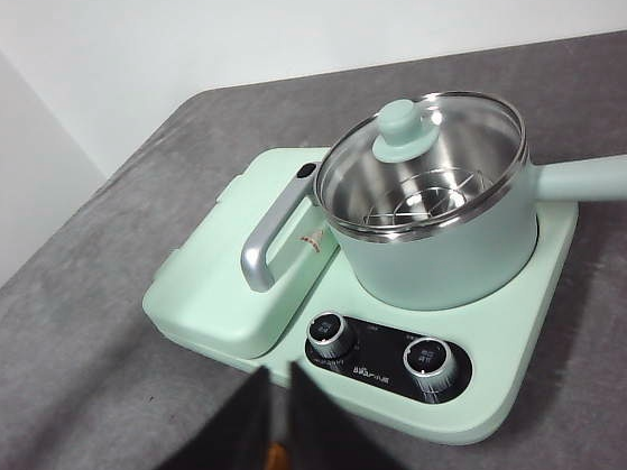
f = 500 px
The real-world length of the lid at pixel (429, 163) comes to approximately 153 mm.
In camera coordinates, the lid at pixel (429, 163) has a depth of 397 mm.
